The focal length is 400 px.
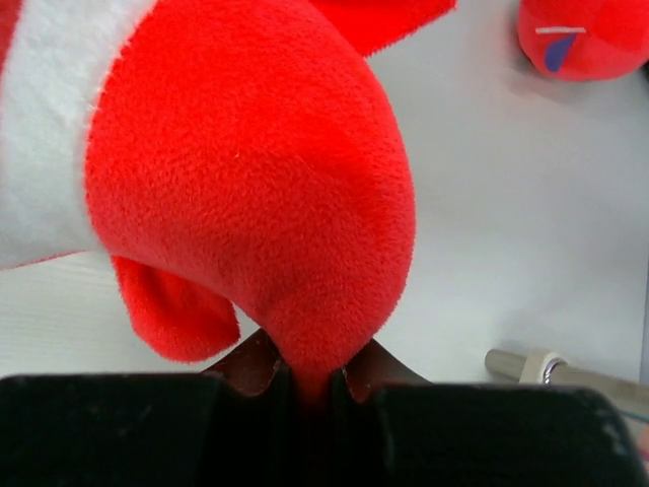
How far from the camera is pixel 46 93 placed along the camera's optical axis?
7.3 cm

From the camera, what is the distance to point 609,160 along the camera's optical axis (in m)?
0.447

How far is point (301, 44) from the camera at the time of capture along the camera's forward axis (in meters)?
0.076

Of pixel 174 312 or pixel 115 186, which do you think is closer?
pixel 115 186

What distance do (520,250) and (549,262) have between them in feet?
0.135

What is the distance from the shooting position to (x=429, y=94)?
36.0 centimetres

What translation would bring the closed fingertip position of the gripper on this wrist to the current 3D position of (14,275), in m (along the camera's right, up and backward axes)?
(-0.185, 0.003, -0.090)

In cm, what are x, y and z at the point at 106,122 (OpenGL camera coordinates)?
(-4.2, 2.4, -7.5)

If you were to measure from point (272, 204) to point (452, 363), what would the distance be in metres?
0.326

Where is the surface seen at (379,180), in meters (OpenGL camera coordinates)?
(0.011, 0.014, -0.081)

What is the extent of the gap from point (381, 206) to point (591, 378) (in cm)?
29.2

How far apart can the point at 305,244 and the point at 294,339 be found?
0.021 meters

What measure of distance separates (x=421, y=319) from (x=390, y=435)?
12.90 inches

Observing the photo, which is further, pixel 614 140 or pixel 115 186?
pixel 614 140

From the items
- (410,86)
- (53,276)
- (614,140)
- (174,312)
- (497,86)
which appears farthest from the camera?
(614,140)

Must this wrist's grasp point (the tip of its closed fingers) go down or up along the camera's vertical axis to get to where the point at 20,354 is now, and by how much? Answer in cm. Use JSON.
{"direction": "down", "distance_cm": 4.5}

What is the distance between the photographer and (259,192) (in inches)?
3.07

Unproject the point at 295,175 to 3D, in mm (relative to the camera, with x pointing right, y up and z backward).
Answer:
(-6, 14, -78)

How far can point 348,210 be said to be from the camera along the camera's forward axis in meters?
0.081

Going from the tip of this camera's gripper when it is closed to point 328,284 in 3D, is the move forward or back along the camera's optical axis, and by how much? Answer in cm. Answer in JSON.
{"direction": "back", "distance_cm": 6.6}

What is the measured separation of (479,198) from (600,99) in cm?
21.8

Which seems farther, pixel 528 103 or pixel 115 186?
pixel 528 103

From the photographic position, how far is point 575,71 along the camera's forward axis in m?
0.354

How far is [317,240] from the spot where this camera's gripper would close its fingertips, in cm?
7.2

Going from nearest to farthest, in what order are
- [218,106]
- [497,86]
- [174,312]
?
[218,106] → [174,312] → [497,86]

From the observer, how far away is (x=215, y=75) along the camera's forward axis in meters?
0.076

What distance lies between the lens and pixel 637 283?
45.6cm
